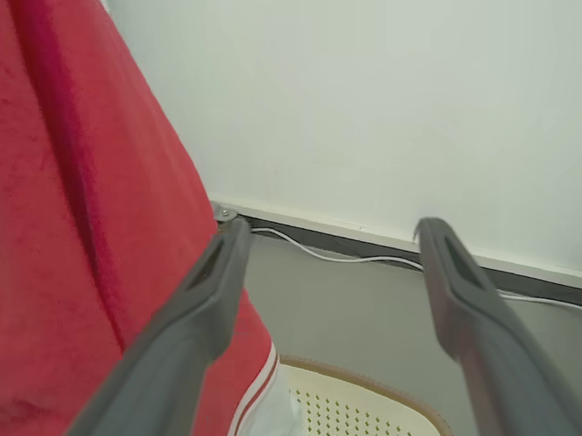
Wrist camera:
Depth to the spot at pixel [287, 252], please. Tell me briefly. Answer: It's roughly 0.816 meters from the lens.
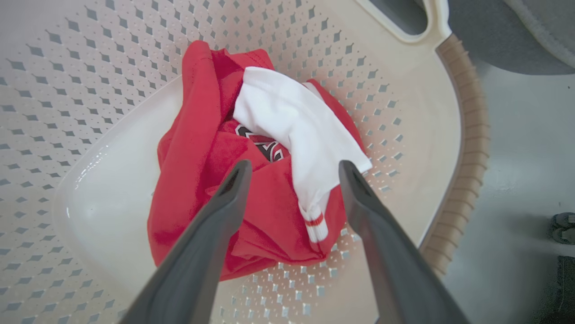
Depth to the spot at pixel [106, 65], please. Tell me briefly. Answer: It's roughly 0.134 meters from the lens.
